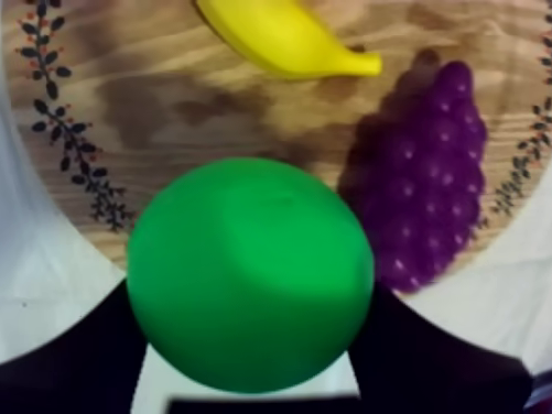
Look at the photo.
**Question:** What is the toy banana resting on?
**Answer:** a patterned wooden board

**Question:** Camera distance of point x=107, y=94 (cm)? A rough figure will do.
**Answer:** 20 centimeters

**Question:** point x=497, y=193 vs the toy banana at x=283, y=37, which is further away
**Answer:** point x=497, y=193

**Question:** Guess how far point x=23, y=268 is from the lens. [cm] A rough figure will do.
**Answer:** 24 centimeters

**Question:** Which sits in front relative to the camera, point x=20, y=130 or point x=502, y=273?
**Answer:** point x=20, y=130

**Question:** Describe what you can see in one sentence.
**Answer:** A smooth green rounded object is close to the camera near the dark gripper fingers, above a wooden board with a leafy pattern that holds a toy banana and a toy bunch of grapes, on a whitish cloth.

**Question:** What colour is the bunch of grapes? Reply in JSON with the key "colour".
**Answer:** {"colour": "purple"}

